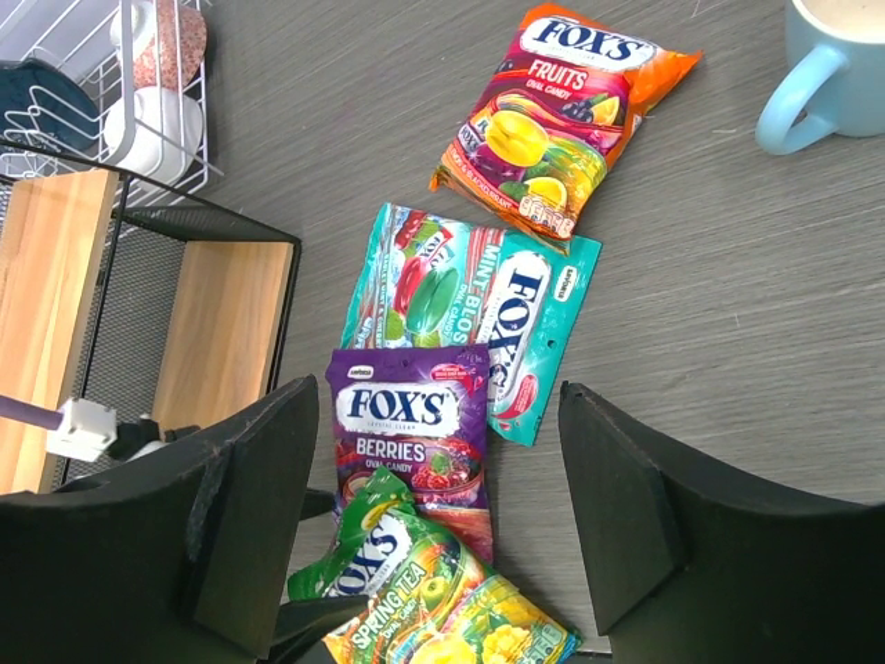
Operator: Select the object farther from the gripper's fingertips: the purple bag at (407, 404) or the orange-red bag at (555, 118).
1) the purple bag 2) the orange-red bag
Robot: 2
Operator: Which way — left or right — should the gripper slide to line up with the light blue cup?
1) right 2) left
Robot: 1
Operator: Picture-wise, does getting the purple bag at (407, 404) to the light blue cup require moving it down or up?
1) down 2) up
Robot: 2
Operator: Which is it for the light blue cup to reach the purple bag at (407, 404): farther from the camera, or closer to it?
1) farther 2) closer
Robot: 1
